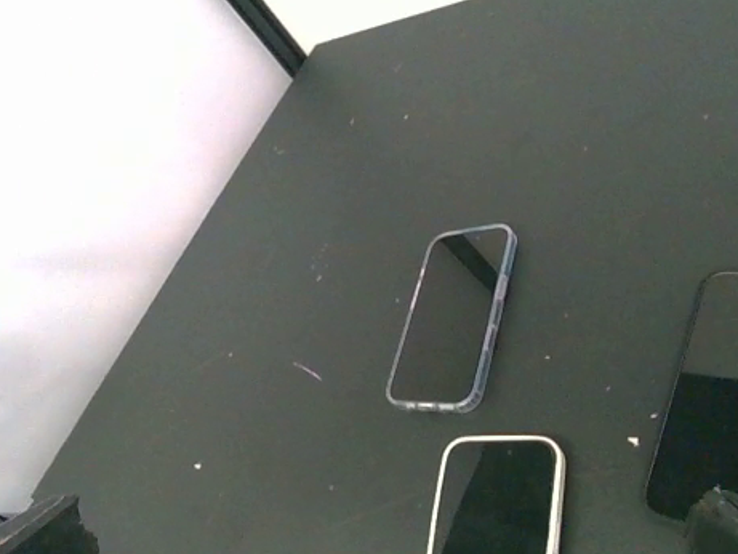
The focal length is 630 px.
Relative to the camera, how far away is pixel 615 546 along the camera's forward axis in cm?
31.3

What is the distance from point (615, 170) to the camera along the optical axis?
0.460 metres

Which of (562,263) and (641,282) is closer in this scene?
(641,282)

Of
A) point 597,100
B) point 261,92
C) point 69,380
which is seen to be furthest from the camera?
point 261,92

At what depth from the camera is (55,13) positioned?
2.411 ft

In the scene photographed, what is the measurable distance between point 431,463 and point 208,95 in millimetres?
660

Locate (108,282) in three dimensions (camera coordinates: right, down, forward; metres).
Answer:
(-0.330, 0.007, 0.792)

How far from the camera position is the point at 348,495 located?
0.429 m

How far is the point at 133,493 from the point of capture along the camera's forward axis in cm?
57.2

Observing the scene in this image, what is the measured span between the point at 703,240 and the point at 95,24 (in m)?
0.717

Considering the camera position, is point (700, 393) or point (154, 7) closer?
point (700, 393)

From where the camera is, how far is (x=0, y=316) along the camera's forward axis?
707 millimetres

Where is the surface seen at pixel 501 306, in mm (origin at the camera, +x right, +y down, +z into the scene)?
(94, 21, 440)

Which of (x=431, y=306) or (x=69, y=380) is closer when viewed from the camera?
(x=431, y=306)

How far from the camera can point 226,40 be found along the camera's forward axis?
35.26 inches

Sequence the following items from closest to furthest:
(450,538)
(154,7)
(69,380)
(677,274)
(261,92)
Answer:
1. (450,538)
2. (677,274)
3. (69,380)
4. (154,7)
5. (261,92)

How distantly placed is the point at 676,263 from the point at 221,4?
2.414 ft

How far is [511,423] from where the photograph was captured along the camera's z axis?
15.30 inches

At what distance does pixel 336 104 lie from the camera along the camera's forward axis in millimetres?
783

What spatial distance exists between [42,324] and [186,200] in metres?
0.245

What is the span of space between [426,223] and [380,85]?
0.267 meters

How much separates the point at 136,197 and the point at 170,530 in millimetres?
455

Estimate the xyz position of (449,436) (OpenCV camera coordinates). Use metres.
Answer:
(0.053, 0.106, 0.410)
